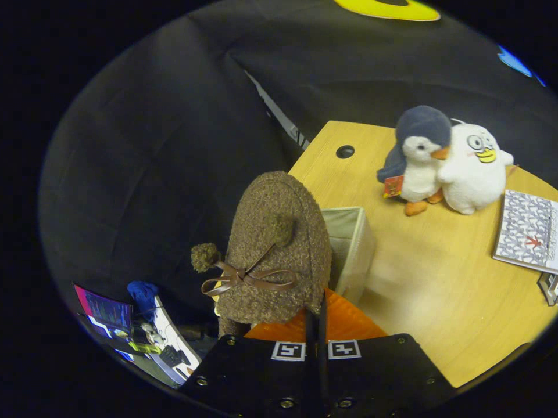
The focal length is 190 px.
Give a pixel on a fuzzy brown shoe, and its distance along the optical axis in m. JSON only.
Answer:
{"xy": [275, 249], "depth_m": 0.127}

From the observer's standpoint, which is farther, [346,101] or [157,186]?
[157,186]

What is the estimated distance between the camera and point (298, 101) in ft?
2.26

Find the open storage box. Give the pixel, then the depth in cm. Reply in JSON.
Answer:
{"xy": [354, 247], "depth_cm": 21.2}

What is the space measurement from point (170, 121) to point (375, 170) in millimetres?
743

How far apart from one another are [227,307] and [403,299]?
328 mm

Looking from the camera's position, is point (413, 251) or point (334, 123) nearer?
point (413, 251)

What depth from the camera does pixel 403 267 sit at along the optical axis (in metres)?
0.29

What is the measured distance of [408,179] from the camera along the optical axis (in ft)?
0.89

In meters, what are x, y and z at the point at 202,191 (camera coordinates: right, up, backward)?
(-0.341, 0.087, -0.795)

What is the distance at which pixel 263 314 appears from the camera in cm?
9.8

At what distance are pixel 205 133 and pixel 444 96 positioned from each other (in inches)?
32.89

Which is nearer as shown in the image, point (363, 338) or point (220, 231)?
point (363, 338)

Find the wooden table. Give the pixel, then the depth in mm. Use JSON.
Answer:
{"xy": [450, 302], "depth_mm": 199}

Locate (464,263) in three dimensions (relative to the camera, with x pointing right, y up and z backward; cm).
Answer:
(33.9, -11.8, -21.4)

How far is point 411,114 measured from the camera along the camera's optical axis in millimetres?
188

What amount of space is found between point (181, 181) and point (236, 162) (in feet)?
0.87

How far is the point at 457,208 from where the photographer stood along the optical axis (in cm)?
24.6

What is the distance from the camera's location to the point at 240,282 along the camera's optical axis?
0.390ft

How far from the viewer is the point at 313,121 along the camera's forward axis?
30.22 inches
